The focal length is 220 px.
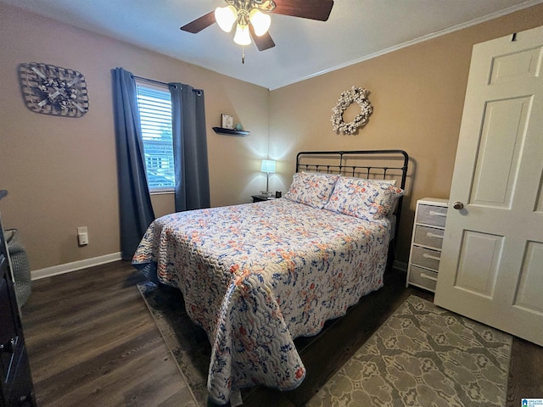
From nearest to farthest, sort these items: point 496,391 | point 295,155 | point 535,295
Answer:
1. point 496,391
2. point 535,295
3. point 295,155

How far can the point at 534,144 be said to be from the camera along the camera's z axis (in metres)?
1.44

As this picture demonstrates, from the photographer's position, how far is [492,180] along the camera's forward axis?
161 cm

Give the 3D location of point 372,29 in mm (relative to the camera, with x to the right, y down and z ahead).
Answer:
(963, -1656, 2111)

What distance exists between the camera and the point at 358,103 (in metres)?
2.75

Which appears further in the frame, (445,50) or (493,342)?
(445,50)

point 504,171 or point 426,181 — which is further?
point 426,181

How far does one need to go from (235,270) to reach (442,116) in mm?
2479

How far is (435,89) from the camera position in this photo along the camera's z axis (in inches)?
87.4

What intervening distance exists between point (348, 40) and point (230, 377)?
2.97 meters

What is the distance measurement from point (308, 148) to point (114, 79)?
8.36ft

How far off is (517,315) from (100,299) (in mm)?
3244

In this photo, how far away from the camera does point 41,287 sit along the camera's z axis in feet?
6.80

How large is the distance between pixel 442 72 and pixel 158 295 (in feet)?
11.2

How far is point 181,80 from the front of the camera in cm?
292

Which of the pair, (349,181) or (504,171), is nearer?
(504,171)

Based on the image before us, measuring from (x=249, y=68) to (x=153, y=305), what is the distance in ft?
10.0

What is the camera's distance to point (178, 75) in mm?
2885

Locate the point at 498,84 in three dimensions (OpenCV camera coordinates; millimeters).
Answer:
(1571, -825, 1539)

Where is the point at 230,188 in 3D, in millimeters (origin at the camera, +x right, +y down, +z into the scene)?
(-676, -244, 3650)

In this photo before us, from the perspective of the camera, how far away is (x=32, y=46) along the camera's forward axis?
200 cm

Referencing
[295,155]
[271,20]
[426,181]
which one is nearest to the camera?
[271,20]

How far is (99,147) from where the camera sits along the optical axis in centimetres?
244
